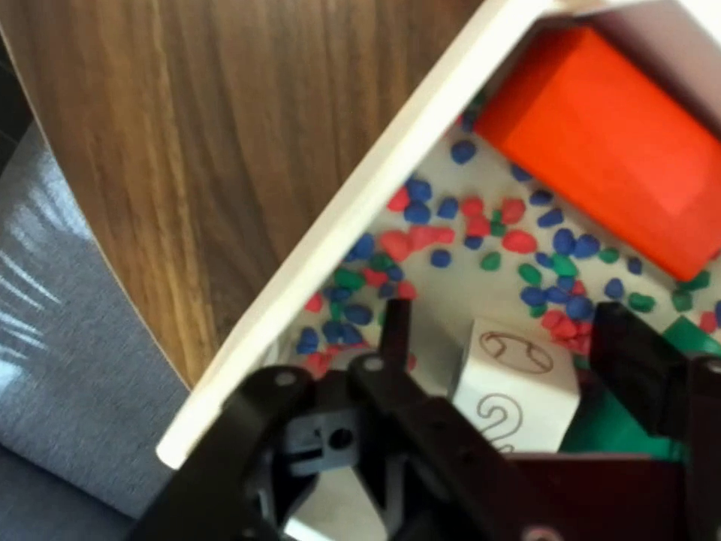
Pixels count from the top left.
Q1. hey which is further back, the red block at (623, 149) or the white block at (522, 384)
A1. white block

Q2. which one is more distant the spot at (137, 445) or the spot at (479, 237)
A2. spot at (137, 445)

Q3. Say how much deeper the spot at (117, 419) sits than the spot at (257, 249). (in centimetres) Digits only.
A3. 80.3

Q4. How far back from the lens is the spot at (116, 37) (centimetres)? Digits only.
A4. 14.9

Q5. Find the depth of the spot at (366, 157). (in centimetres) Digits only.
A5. 15.2

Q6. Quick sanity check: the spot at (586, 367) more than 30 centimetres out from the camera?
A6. Nope

